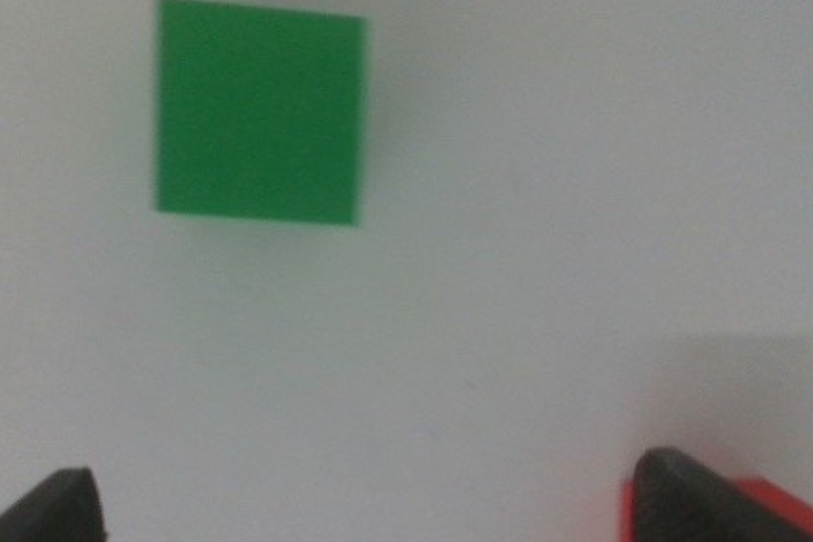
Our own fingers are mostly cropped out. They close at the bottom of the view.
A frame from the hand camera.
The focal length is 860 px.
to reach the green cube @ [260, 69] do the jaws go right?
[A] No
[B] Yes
[A] No
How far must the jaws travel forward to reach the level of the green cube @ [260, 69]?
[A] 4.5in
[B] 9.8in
[A] 4.5in
